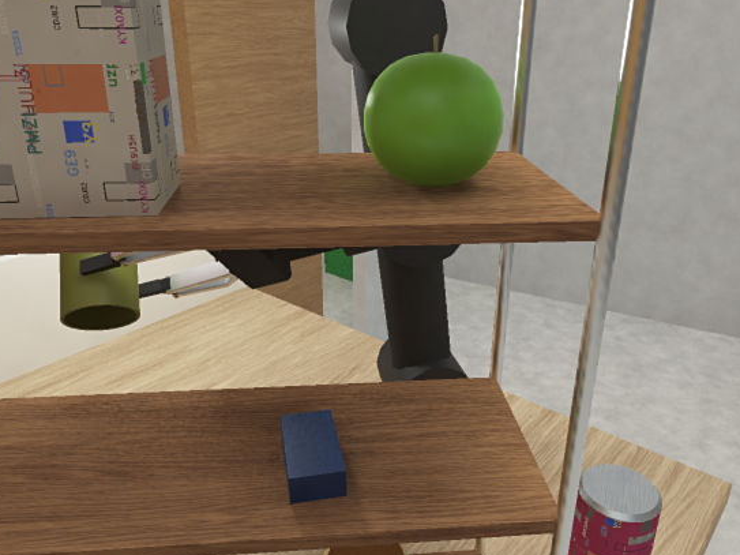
Give the depth of the can at <612, 531> relative to the camera. Measure in meters. 0.563 m
Give the depth of the mug at <97, 292> relative to the camera. Measure in meters. 0.615 m
Give the depth of the block at <312, 457> relative to the camera. Measure in meters. 0.437 m
Give the depth of pixel <436, 375> relative to the camera. Measure in meters. 0.728 m
Give the depth of pixel <172, 259> relative to the camera. Measure in meters. 1.120 m
Give the depth of pixel <686, 446> relative to the camera. Measure in meters. 1.873 m
